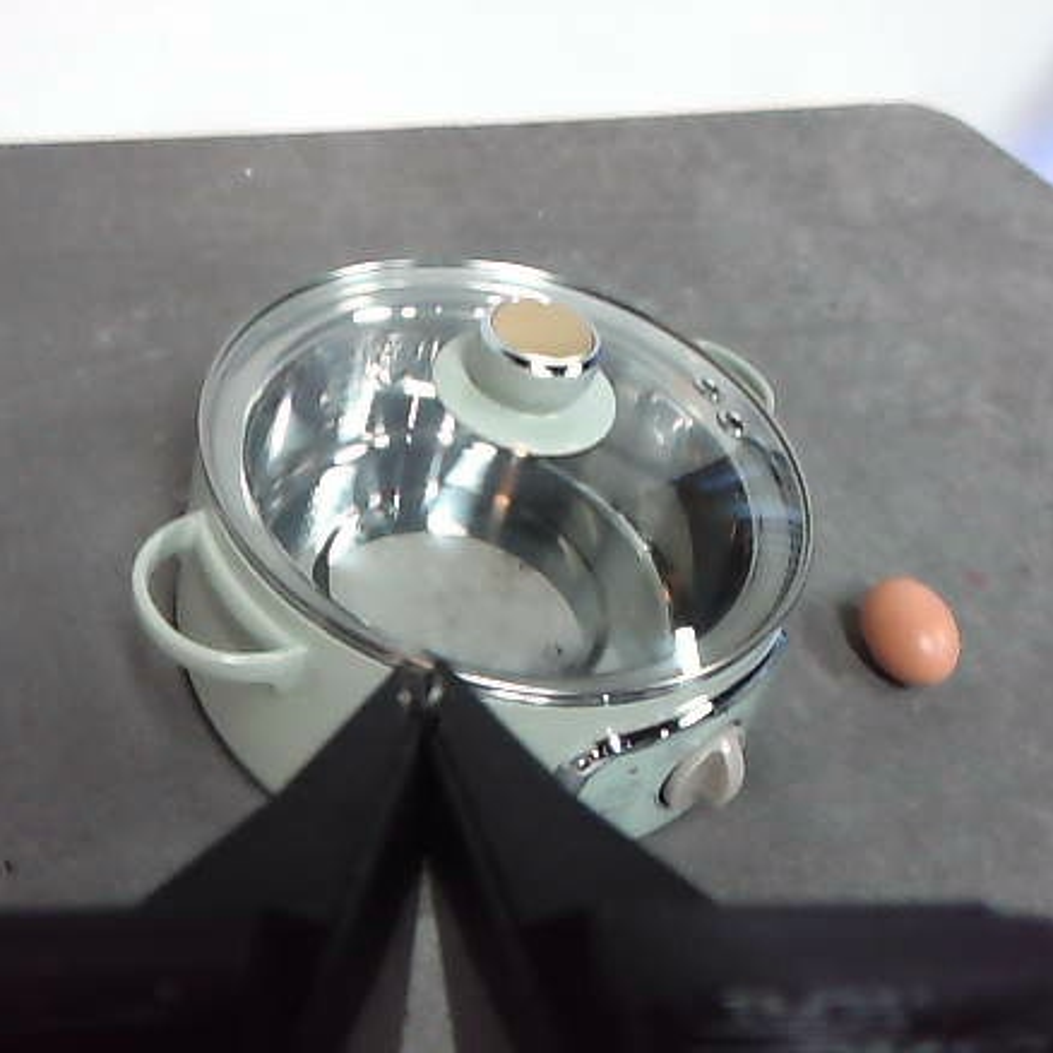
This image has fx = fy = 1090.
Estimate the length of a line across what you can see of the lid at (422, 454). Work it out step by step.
Physical size ≈ 23.6 cm
Endpoints: (202, 393), (806, 561)
Apparent size = √((806 − 202)² + (561 − 393)²) = 627 px
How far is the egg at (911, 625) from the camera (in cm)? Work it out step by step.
Physical size ≈ 5.3 cm
Endpoints: (911, 578), (911, 683)
Apparent size = 683 − 578 = 105 px
Distance from the camera = focal length × physical size / apparent size = 1090 × 5.3 / 105 = 55.0 cm
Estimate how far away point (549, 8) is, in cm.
83.7
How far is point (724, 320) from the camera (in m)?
0.75
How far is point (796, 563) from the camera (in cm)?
41.3
